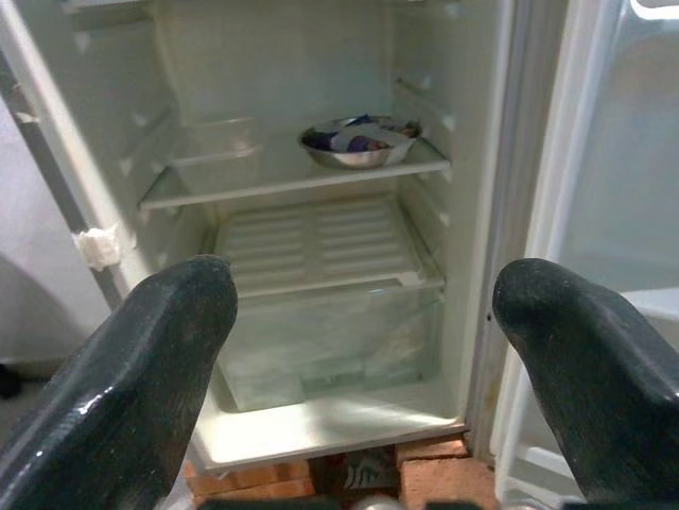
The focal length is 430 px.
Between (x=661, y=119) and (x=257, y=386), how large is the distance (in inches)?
24.35

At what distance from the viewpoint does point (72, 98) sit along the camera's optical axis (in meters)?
0.399

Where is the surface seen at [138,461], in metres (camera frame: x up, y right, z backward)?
(-0.030, -0.029, -0.062)

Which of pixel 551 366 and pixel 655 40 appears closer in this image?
pixel 551 366

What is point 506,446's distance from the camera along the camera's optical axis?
0.485 m

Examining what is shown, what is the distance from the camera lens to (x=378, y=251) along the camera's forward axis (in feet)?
2.166

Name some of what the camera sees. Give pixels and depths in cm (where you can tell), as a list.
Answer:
- shelves [298, 244]: 69.6 cm
- clear drawer [319, 344]

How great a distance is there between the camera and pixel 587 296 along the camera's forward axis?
0.243 ft

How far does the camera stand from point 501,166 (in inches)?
16.48

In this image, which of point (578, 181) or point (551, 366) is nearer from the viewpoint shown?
point (551, 366)

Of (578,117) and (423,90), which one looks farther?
(423,90)

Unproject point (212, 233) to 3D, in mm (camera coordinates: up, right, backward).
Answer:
(34, -222, -757)

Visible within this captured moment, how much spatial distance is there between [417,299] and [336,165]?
23.9 centimetres

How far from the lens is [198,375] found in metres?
0.083

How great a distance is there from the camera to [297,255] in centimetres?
67.1

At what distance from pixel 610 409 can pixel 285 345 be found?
616 millimetres

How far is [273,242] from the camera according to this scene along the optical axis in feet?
2.322

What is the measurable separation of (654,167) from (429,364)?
0.486 metres
